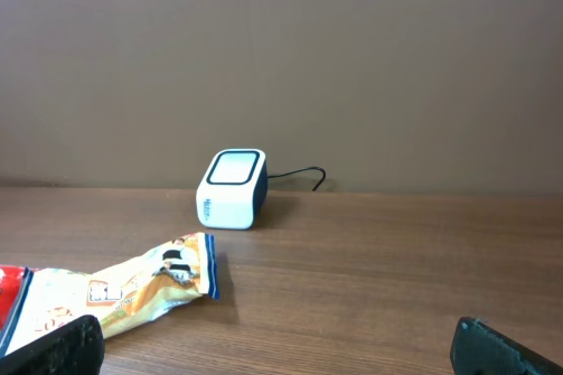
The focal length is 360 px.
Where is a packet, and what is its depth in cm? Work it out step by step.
Location: (130, 292)
Opposite edges: (10, 316), (216, 271)
Size in the image = sqrt((216 - 10)**2 + (316 - 271)**2) = 211 px
True size ~ 20.8 cm
Distance from the camera = focal length * true size / size in the image = 360 * 20.8 / 211 = 35.5 cm
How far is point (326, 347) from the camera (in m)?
0.324
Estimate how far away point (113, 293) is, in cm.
36.7
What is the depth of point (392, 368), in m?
0.297
